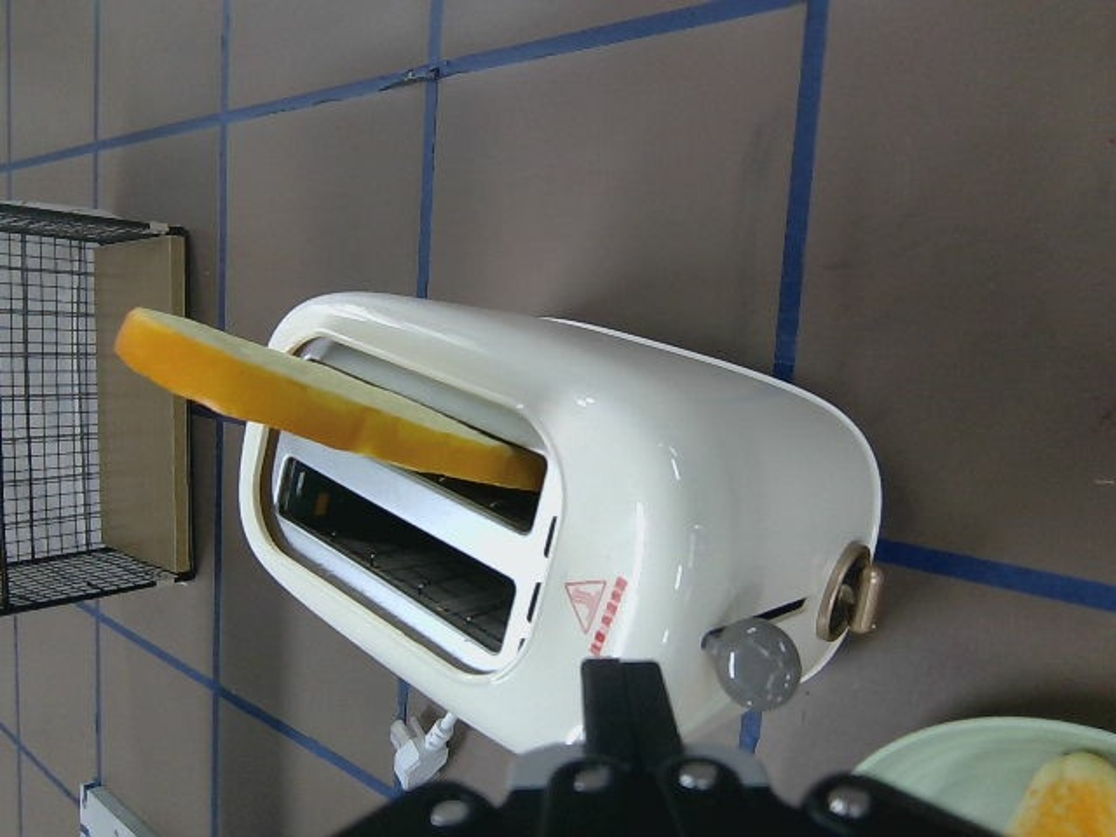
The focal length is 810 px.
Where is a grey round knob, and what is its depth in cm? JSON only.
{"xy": [757, 663], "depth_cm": 21.8}
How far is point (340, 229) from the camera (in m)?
0.57
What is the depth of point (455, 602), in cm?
30.2
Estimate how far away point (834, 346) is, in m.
0.35
